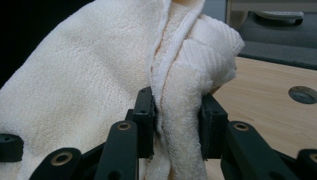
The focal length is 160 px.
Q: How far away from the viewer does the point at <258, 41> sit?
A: About 138.3 cm.
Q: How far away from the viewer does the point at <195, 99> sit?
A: About 8.4 cm.
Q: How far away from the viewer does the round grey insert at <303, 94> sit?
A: About 32.5 cm.
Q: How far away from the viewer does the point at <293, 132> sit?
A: About 27.8 cm.
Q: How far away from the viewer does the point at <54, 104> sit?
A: About 10.5 cm.
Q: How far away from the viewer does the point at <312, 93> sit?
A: About 32.1 cm.
